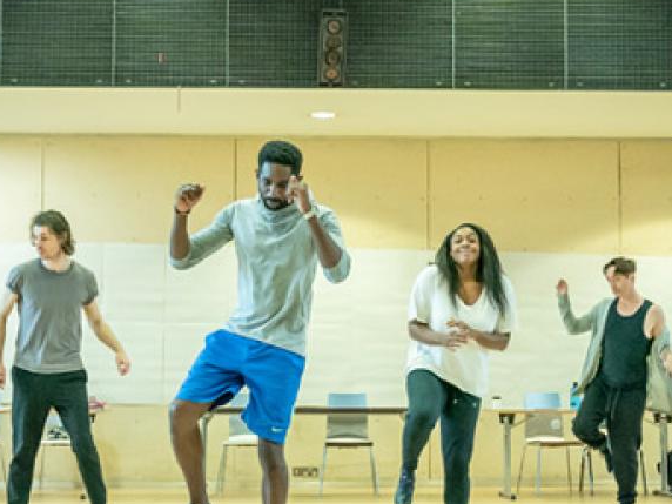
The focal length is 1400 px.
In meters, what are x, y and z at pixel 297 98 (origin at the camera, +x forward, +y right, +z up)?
(9.97, -0.27, 1.10)

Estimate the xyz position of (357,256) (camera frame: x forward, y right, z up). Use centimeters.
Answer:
(1176, 18, -4)

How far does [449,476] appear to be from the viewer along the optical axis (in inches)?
225

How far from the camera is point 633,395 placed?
817 cm

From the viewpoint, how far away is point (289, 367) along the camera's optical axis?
487cm

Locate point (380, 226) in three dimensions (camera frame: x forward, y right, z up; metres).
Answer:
(11.80, 0.37, 0.22)

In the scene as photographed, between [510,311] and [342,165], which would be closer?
[510,311]

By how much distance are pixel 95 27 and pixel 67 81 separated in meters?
0.42

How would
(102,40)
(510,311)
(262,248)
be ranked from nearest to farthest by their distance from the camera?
1. (262,248)
2. (510,311)
3. (102,40)

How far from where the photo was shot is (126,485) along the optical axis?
11.4 m

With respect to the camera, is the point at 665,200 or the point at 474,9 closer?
the point at 474,9

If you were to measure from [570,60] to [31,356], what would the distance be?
4.68 metres

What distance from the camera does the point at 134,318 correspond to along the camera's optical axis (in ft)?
38.0

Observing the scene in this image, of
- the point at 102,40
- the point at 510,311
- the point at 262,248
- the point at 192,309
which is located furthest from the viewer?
the point at 192,309

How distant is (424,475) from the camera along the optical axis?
464 inches

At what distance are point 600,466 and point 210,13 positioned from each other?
5.17m

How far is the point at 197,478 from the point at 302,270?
2.79 ft

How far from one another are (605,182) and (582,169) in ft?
0.75

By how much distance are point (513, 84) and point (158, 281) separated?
3.61 m

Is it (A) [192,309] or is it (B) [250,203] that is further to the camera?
(A) [192,309]

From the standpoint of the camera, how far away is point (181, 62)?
31.1ft

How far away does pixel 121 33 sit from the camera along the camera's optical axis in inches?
373

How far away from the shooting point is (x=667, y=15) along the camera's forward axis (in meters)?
9.79
